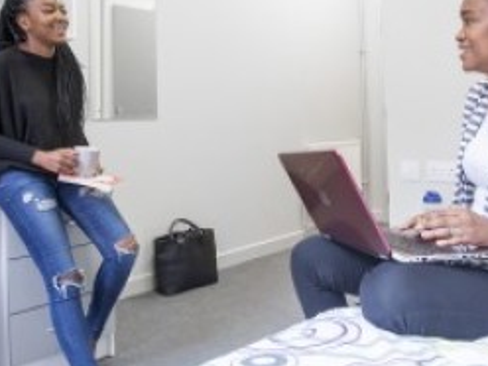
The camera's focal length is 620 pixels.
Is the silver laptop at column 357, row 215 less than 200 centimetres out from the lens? Yes.
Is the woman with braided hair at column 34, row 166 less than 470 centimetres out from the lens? Yes.
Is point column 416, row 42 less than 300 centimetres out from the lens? Yes.
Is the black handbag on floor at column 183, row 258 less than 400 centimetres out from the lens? Yes.
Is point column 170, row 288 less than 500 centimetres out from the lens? Yes.
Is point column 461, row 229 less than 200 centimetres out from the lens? Yes.
